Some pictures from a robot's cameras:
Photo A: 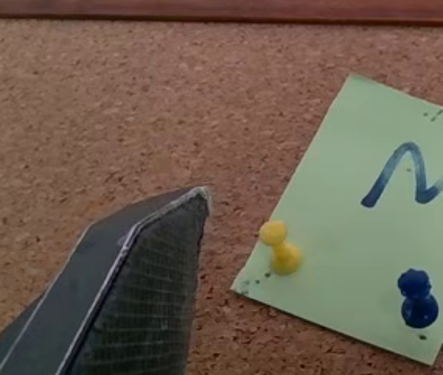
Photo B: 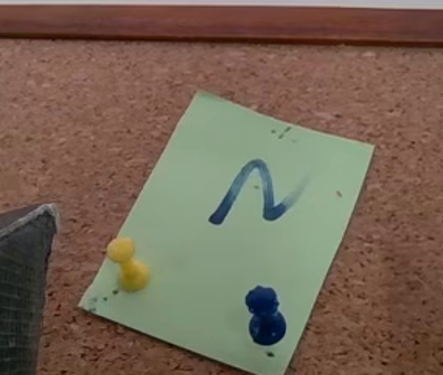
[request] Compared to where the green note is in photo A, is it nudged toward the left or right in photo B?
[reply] Left.
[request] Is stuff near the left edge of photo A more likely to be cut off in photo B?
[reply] Yes.
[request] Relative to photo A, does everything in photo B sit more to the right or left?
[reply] Left.
